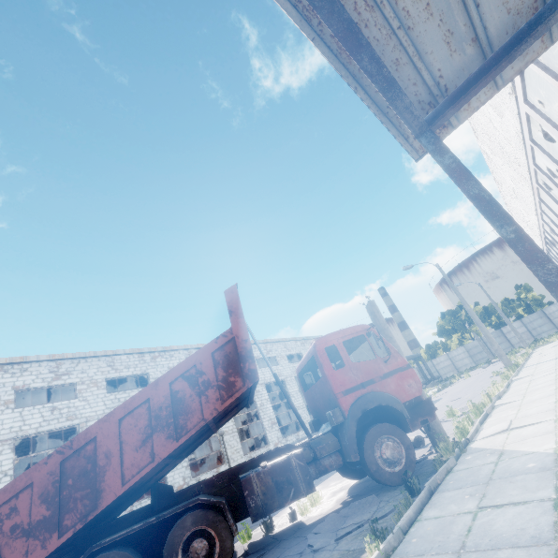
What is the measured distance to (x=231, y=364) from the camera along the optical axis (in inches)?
282

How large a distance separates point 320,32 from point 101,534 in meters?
8.51

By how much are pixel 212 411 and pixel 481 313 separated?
53634 mm

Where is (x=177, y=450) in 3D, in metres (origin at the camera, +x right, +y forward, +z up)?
(-2.30, 6.80, -3.92)

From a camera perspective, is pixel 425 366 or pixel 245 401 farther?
pixel 425 366

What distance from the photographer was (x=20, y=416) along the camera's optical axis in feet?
54.1

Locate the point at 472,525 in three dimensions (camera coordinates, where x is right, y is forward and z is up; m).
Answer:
(2.54, 3.78, -3.24)

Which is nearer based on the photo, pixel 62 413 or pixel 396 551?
pixel 396 551

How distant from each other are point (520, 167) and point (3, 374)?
2507 centimetres

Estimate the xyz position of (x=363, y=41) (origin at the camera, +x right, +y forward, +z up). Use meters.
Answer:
(0.34, 1.21, 0.95)

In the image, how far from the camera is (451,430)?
9.90m

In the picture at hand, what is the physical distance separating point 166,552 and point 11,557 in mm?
2476

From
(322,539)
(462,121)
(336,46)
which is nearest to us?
(336,46)

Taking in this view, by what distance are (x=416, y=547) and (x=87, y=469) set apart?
5842 mm

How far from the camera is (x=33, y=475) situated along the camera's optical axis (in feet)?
18.5

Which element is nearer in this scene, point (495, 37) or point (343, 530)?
point (495, 37)

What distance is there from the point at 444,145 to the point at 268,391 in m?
41.0

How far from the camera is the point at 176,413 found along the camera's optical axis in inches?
256

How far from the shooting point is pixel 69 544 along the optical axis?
6.03 meters

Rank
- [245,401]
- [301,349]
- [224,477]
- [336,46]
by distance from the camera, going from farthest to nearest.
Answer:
1. [301,349]
2. [245,401]
3. [224,477]
4. [336,46]

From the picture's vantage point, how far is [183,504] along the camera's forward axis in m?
5.90

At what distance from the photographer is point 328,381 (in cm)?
738

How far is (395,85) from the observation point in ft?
4.53
